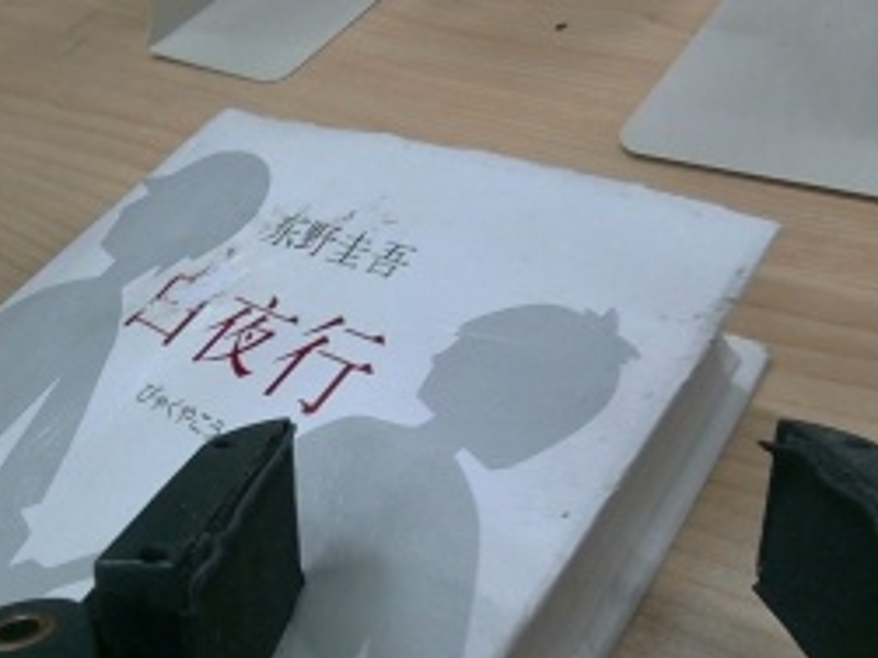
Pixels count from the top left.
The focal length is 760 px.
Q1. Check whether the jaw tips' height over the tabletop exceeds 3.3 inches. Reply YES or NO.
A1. NO

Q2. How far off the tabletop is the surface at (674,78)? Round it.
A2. about 0 inches

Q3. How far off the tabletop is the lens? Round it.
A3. about 5 inches

